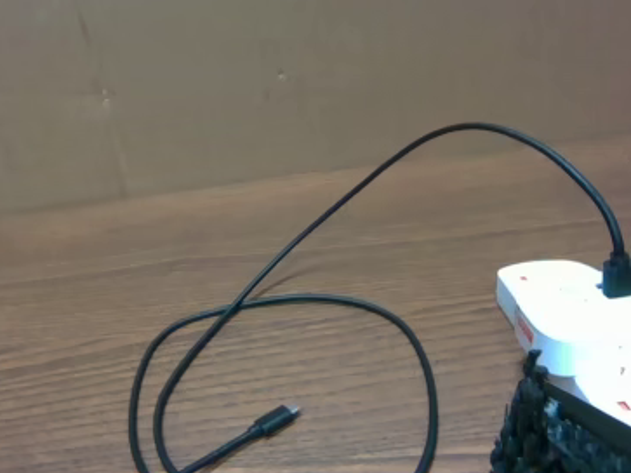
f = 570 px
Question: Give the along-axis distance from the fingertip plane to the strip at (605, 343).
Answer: 5.9 in.

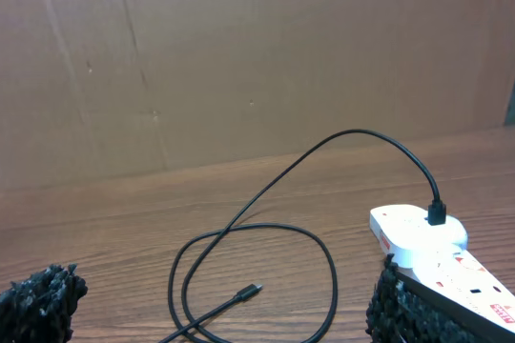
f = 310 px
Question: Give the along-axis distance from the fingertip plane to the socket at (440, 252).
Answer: 6.0 in.

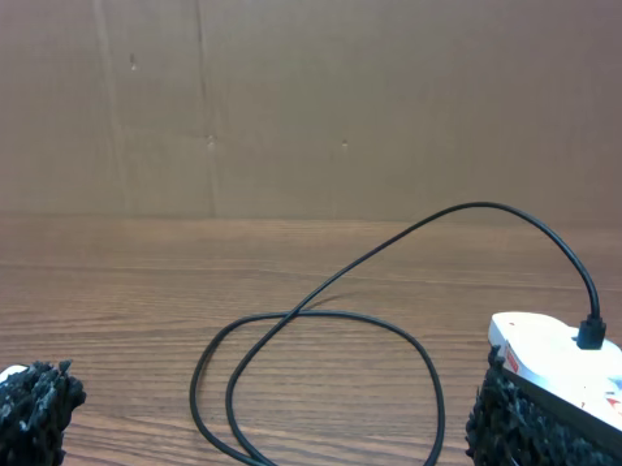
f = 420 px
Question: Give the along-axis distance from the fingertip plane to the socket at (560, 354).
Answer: 6.1 in.

